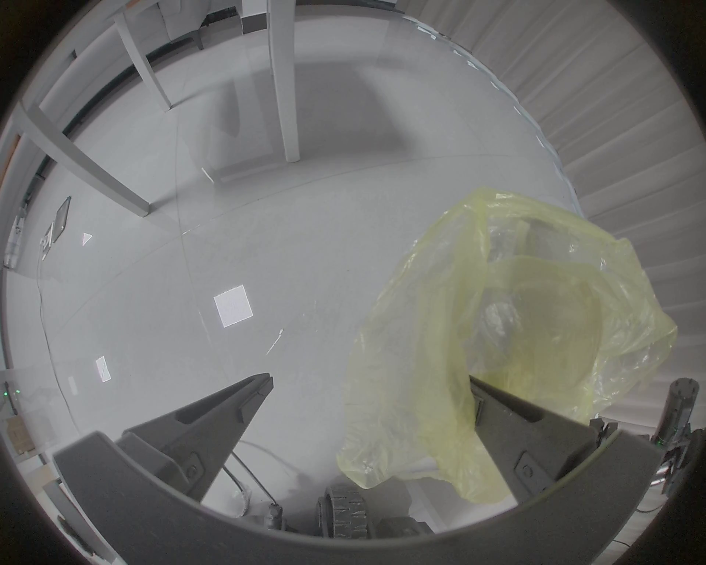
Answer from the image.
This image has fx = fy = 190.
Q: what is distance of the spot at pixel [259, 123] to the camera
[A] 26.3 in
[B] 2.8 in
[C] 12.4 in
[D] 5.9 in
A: C
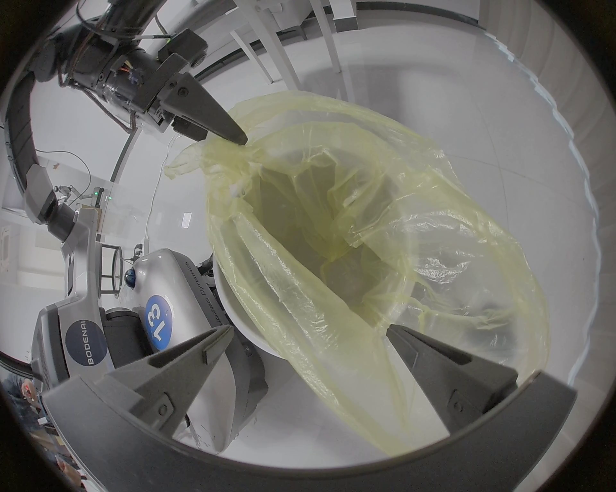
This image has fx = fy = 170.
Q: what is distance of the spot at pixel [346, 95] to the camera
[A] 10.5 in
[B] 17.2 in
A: B
